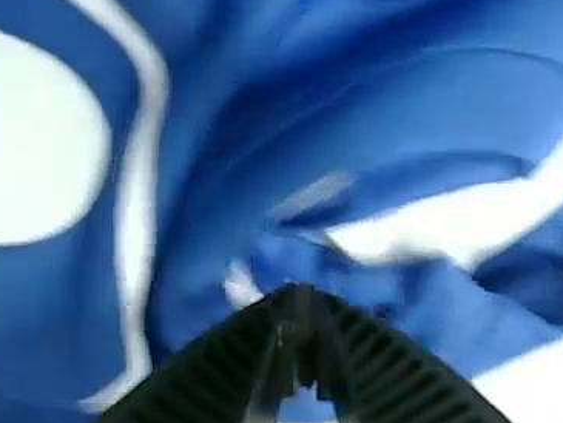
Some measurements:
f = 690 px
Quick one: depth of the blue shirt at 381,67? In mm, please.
122
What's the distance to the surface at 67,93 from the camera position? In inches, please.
5.2
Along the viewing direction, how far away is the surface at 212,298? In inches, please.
5.5
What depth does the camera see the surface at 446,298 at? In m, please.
0.141
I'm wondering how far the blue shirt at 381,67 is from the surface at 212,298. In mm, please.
56
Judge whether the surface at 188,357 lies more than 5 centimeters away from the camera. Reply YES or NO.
YES
